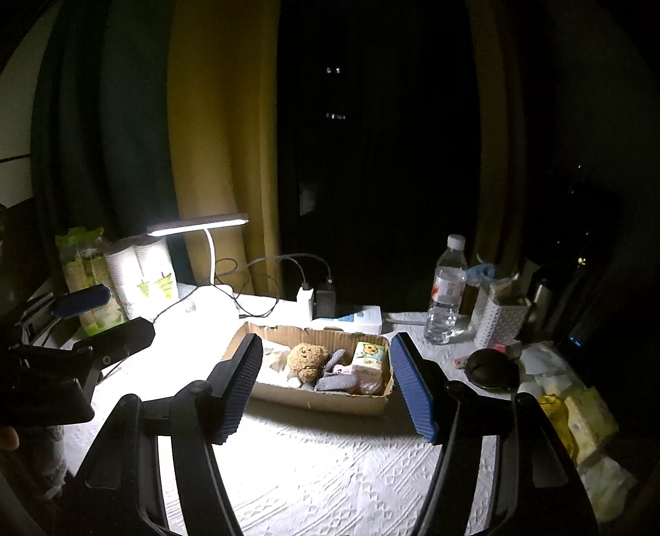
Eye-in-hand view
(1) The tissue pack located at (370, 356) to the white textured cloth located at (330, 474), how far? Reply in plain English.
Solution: approx 188 millimeters
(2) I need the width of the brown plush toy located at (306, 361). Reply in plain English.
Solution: Close to 59 millimeters.
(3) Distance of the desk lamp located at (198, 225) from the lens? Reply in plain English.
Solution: Around 329 millimeters.
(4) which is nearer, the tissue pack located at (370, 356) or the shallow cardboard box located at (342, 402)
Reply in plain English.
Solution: The shallow cardboard box is closer.
